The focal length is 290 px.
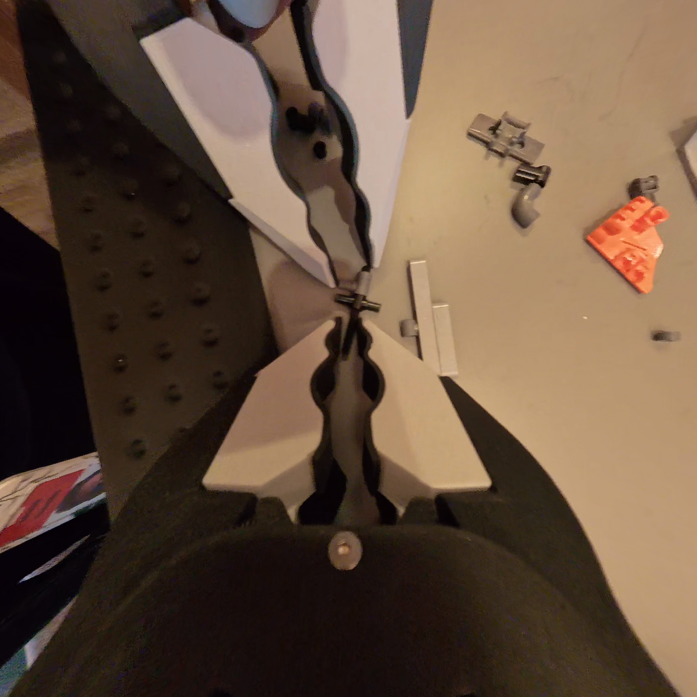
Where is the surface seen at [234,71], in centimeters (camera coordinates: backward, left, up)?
(-8.1, 3.1, 7.6)

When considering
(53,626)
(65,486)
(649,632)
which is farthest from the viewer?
(53,626)

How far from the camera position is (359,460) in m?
0.152

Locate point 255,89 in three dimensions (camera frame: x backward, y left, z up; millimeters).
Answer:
(-84, 27, 75)

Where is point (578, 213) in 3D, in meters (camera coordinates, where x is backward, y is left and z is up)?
(-0.149, -0.117, 0.069)

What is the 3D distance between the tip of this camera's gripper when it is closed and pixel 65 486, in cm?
22.6

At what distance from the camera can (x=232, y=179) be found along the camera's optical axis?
0.099m

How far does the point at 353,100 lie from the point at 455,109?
0.329 ft

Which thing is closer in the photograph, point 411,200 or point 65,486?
point 411,200

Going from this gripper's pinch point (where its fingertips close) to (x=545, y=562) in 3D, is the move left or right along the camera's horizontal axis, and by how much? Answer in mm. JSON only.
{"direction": "right", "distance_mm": 34}

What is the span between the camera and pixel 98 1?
0.067m

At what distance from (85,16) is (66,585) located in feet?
1.067

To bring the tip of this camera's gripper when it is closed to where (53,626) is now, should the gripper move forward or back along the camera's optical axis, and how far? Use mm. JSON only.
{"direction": "forward", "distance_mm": 650}

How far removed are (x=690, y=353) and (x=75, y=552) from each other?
0.408m

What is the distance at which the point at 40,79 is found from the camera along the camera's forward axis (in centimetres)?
16.2

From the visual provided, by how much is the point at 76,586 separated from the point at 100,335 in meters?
0.225

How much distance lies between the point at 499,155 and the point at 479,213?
0.033 meters

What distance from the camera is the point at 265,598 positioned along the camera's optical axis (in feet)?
0.144

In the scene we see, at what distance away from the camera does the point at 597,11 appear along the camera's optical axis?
154 mm

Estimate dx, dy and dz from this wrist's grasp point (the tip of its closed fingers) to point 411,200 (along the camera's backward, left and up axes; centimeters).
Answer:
(-0.6, -3.4, 6.5)

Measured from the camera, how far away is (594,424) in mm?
141

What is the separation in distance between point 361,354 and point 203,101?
0.097 m

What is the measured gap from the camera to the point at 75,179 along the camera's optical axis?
0.156 metres

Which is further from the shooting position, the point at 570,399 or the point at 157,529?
the point at 570,399

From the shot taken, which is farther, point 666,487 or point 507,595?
point 666,487

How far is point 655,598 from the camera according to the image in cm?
13.3

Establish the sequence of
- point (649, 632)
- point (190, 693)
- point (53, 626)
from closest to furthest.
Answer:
point (190, 693)
point (649, 632)
point (53, 626)
